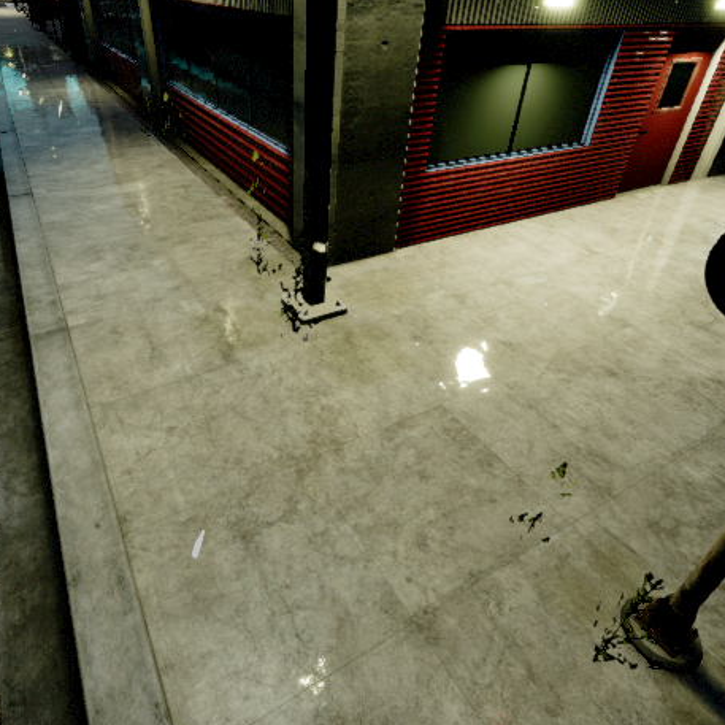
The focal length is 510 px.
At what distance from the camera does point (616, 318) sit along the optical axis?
5.53 m

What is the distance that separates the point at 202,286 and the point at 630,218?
643 centimetres

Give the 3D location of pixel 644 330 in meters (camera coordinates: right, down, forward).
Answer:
(2.82, -0.34, 5.38)

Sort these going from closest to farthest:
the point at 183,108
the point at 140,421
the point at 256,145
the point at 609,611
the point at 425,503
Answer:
the point at 609,611 < the point at 425,503 < the point at 140,421 < the point at 256,145 < the point at 183,108

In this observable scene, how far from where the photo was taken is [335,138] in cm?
507

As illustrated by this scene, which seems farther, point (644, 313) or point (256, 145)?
point (256, 145)

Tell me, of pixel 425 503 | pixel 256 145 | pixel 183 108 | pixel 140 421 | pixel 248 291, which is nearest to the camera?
pixel 425 503

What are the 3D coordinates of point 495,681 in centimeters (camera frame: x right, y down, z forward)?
(64, 155, 269)

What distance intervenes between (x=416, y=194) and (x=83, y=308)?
4.11 m

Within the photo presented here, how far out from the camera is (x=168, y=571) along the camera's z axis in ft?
9.57

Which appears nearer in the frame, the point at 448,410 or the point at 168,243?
the point at 448,410

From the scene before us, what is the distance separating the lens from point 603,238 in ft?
23.6

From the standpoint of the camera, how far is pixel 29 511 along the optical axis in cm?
332

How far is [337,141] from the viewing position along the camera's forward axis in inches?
200

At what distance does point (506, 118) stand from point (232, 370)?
5.04m

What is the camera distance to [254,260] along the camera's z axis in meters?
5.54

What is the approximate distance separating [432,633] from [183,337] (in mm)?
3202

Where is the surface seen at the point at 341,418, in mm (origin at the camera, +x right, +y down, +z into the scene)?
(-177, 421, 4011)

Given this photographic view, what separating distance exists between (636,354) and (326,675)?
400 cm

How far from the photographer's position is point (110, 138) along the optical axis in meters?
9.66

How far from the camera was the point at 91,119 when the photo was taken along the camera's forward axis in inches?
425

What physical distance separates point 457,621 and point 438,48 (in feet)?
17.7

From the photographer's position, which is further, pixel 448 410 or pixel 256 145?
pixel 256 145
